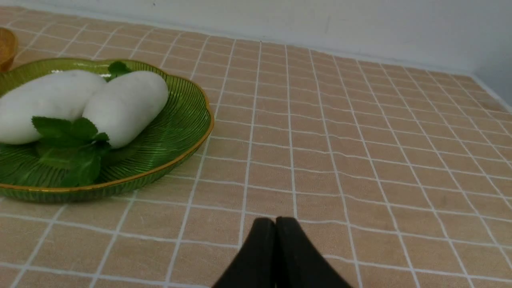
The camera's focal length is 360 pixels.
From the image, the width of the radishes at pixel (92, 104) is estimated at 62 millimetres.
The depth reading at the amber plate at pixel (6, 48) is 474 millimetres.
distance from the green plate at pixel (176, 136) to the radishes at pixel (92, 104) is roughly 88 millimetres
